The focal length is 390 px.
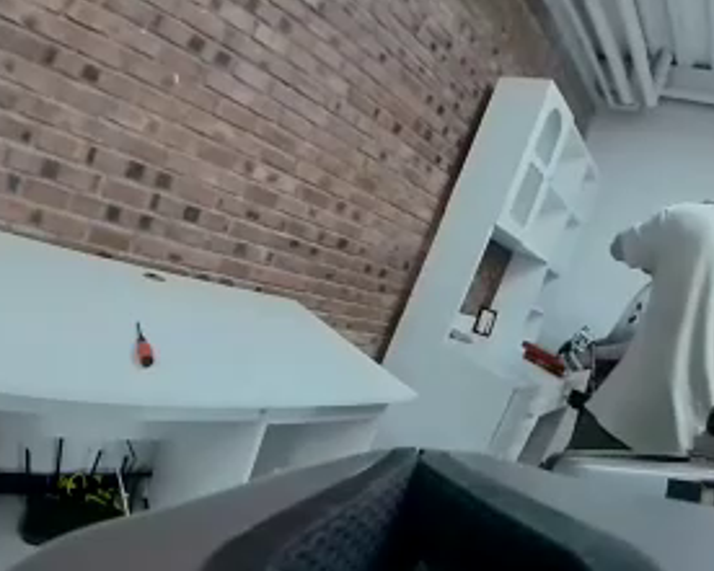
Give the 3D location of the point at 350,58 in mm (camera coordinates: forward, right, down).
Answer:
(1154, -37, -735)

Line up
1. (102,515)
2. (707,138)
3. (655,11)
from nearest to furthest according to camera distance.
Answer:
(102,515) → (655,11) → (707,138)

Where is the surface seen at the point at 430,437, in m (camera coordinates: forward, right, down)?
(1.486, 0.281, 0.612)

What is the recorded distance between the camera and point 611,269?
212.3 centimetres

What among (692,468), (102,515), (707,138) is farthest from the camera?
(707,138)

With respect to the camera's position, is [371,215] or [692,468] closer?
[692,468]

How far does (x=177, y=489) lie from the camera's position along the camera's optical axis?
0.967m

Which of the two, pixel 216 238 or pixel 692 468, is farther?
pixel 216 238

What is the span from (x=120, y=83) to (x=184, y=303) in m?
0.551

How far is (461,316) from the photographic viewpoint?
1984 millimetres

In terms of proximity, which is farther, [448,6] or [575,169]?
[575,169]

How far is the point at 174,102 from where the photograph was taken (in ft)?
3.001

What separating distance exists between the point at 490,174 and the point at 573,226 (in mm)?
844

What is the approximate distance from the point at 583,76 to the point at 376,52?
1815mm

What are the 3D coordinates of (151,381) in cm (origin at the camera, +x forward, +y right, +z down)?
(54.8, -30.2, 14.1)

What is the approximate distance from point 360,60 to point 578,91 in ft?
6.016

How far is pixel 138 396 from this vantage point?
1.643 ft

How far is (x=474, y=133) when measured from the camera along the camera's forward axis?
64.96 inches

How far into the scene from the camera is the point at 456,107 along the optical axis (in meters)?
1.521

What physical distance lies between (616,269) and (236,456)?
7.648 ft

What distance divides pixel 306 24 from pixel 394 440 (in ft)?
5.181

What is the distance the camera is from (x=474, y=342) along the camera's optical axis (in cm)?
180.7

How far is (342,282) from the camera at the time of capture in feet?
4.904
